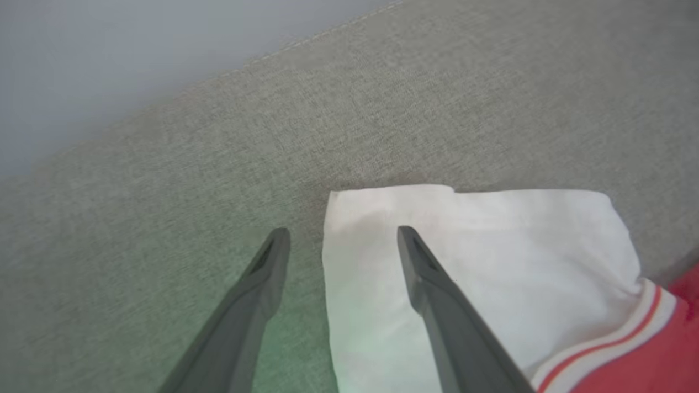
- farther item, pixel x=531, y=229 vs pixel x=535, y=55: pixel x=535, y=55
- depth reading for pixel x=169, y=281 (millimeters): 132
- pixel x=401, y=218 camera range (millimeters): 129
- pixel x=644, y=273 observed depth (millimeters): 129
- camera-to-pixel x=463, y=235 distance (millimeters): 129
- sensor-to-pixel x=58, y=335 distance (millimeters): 123
